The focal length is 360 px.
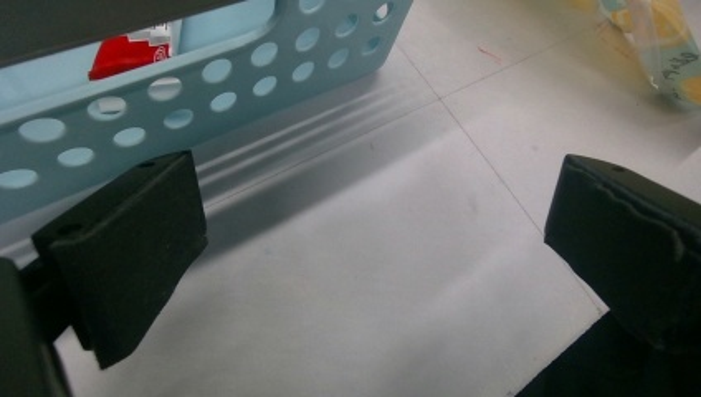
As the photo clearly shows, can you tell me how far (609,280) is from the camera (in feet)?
0.241

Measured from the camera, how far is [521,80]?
176mm

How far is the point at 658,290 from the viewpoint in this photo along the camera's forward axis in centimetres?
6.3

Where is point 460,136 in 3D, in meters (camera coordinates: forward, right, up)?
(0.157, 0.048, 0.027)

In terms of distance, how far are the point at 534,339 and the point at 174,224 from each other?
125 mm

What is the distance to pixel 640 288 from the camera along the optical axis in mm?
67

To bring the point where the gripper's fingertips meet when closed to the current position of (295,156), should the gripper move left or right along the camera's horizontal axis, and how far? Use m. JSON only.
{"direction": "left", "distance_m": 0.026}

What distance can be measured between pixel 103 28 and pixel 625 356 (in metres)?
0.170

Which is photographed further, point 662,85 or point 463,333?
point 662,85

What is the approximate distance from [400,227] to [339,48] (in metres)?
0.069

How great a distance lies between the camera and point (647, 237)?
6.4 centimetres

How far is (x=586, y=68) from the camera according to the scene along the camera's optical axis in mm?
187

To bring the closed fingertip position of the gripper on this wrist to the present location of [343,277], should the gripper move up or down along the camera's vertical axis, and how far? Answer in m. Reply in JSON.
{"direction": "down", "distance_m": 0.032}

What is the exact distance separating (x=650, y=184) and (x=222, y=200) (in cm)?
12.1

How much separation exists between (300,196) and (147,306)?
73mm

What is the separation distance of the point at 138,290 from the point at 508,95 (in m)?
0.169

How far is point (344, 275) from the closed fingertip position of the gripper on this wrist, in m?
0.037

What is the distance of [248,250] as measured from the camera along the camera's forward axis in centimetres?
12.4

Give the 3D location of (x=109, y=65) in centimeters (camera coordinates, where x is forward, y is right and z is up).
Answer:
(12.3, -8.3, 4.6)

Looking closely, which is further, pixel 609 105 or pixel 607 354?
pixel 609 105

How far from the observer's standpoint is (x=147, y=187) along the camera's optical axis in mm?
67

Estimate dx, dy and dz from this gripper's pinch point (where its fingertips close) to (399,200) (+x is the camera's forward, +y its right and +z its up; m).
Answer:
(0.033, 0.014, -0.006)

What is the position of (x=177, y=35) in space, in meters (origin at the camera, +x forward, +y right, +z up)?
(0.132, -0.064, 0.060)

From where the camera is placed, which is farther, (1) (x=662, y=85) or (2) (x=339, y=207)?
(1) (x=662, y=85)

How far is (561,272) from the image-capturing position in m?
0.140
